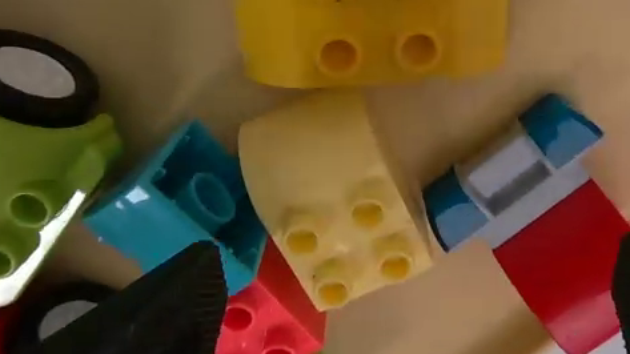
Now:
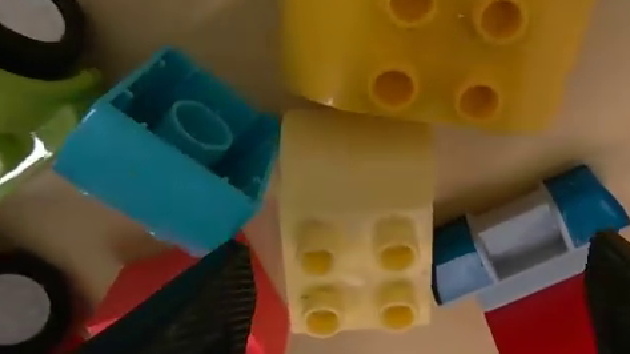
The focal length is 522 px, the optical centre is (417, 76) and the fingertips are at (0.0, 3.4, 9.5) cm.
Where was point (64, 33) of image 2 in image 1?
[75, 87]
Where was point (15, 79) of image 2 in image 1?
[43, 132]
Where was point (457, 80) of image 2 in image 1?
[393, 35]
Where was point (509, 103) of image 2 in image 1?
[447, 45]
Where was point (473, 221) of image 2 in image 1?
[460, 169]
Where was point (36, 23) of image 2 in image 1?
[51, 84]
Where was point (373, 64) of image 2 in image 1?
[315, 39]
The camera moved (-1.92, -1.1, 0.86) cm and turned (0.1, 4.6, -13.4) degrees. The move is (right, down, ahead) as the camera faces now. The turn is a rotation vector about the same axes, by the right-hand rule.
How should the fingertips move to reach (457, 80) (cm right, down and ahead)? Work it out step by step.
Same point in image 1: (393, 35)
Lens distortion: small
Without the rotation = (393, 35) rotated by (-0.1, -4.6, 13.4) degrees = (361, 26)
Shift in x = 361 - 457 = -96 px
Pixels from centre = 361 - 417 = -56 px
Depth = (focal length * move right - pixels from centre * move ahead) / shift = (522 * (-1.92) - (-56) * 0.86) / (-96) = (-1002.24 - (-48.16)) / (-96) = -954.08 / (-96) = 9.9 cm
Right of the camera = (x - centre x) * depth / focal length = (457 - 417) * 9.9 / 522 = 0.8 cm
Down from the camera = (y - centre y) * depth / focal length = (80 - 76) * 9.9 / 522 = 0.1 cm
From the fingertips = (right, down, depth) - fingertips = (0.8, 0.1, 9.9) - (0.0, 3.4, 9.5) = (0.8, -3.3, 0.4) cm
If I closed now, would that point be between the fingertips? no
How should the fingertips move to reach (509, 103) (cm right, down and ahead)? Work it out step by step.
Same point in image 1: (447, 45)
Lens distortion: small
Without the rotation = (447, 45) rotated by (-0.1, -4.6, 13.4) degrees = (412, 49)
Shift in x = 412 - 509 = -97 px
Pixels from centre = 412 - 417 = -5 px
Depth = (focal length * move right - pixels from centre * move ahead) / shift = (522 * (-1.92) - (-5) * 0.86) / (-97) = (-1002.24 - (-4.3)) / (-97) = -997.94 / (-97) = 10.3 cm
Right of the camera = (x - centre x) * depth / focal length = (509 - 417) * 10.3 / 522 = 1.8 cm
Down from the camera = (y - centre y) * depth / focal length = (103 - 76) * 10.3 / 522 = 0.5 cm
From the fingertips = (right, down, depth) - fingertips = (1.8, 0.5, 10.3) - (0.0, 3.4, 9.5) = (1.8, -2.9, 0.8) cm
If I closed now, would that point be between the fingertips? no
